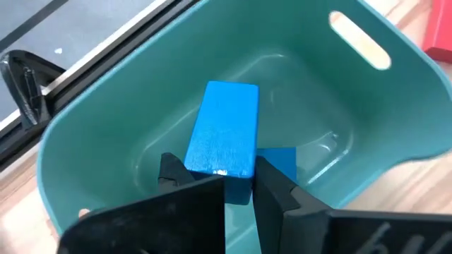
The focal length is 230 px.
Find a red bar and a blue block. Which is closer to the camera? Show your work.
Red bar: at (436, 46), depth: about 18.0 cm
Blue block: at (220, 154), depth: about 9.7 cm
Depths: 9.7 < 18.0
Answer: blue block
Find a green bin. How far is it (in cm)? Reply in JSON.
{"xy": [361, 116], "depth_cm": 17.3}
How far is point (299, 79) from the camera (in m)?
0.198
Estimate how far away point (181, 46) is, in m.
0.153
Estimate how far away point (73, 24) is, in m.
1.334
